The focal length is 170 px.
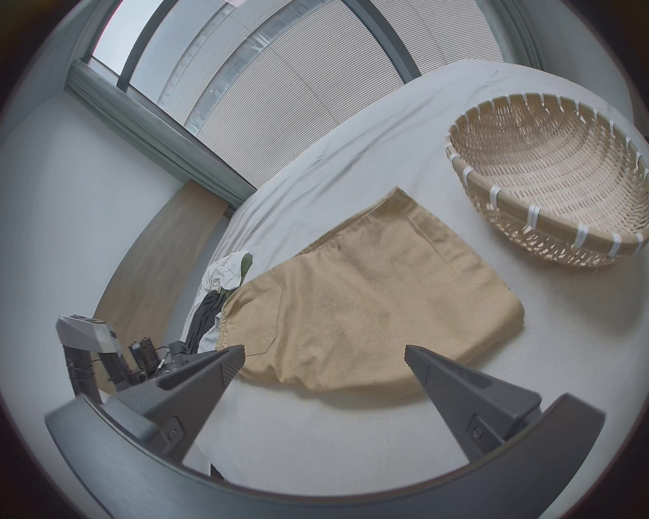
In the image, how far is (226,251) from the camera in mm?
819

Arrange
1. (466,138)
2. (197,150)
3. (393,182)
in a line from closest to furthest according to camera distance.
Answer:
(466,138)
(393,182)
(197,150)

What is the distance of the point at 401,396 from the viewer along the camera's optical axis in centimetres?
13.1

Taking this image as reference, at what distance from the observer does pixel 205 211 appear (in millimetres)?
1141

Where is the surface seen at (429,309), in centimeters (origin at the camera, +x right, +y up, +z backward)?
(10.7, -5.0, -15.8)

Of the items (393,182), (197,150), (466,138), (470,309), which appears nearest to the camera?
(470,309)

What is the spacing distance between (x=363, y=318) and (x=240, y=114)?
139.8 centimetres

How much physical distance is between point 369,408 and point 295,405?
114 millimetres

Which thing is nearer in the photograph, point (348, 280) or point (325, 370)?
point (325, 370)

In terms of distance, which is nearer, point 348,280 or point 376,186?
point 348,280

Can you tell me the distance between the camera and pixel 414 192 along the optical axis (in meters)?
0.248

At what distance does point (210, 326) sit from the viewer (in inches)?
17.90

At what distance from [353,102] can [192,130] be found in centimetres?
117.3

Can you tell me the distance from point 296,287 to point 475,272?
0.237 m

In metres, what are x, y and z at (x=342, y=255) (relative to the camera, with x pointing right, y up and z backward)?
(0.029, 0.007, -0.271)

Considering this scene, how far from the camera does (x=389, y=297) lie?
0.191 metres

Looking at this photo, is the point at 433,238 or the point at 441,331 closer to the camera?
the point at 441,331

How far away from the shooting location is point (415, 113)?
0.374 metres

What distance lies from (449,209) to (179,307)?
1.224m

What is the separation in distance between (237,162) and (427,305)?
1.497 meters

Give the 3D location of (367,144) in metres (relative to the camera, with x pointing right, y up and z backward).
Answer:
(0.127, 0.333, -0.438)

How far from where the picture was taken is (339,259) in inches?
10.49

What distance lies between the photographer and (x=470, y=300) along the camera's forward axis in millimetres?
133
